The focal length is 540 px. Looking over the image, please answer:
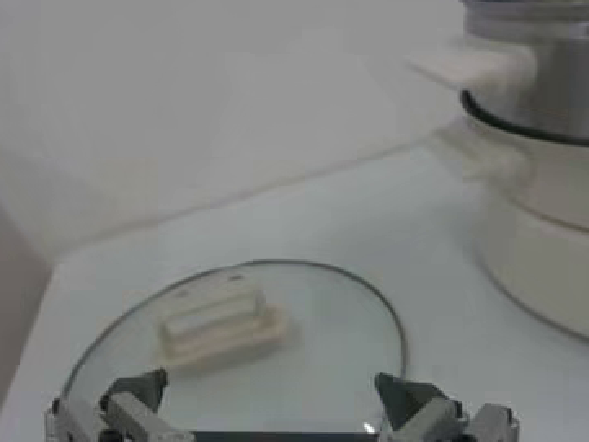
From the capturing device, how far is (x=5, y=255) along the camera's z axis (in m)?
0.68

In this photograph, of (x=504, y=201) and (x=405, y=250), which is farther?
(x=405, y=250)

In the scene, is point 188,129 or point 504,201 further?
point 188,129

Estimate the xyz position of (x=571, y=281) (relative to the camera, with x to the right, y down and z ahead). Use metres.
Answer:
(0.179, 0.040, 0.359)

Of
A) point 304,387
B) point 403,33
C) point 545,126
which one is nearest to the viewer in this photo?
point 545,126

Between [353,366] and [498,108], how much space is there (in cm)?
20.4

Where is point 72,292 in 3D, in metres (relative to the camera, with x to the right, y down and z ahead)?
(-0.250, 0.080, 0.581)

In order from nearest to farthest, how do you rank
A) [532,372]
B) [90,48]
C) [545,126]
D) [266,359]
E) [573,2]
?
[573,2], [545,126], [532,372], [266,359], [90,48]

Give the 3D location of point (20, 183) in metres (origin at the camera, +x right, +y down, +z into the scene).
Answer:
(-0.344, -0.047, 0.648)

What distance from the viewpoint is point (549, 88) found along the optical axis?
12.18 inches

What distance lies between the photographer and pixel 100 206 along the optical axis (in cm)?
67.9

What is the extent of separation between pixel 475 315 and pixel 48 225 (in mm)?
532

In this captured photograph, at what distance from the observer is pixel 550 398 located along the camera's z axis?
0.34 meters

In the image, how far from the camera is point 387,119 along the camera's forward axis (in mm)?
702

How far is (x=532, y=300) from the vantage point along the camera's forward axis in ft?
1.31

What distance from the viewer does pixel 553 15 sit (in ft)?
0.94

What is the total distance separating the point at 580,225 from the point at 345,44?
394mm

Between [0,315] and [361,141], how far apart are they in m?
0.55

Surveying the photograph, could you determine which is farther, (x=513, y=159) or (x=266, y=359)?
(x=266, y=359)

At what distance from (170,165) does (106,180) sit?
0.273 feet

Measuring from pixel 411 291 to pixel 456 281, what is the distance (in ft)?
0.12

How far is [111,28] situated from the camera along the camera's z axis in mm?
597

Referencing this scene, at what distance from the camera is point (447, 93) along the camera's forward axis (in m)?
0.70
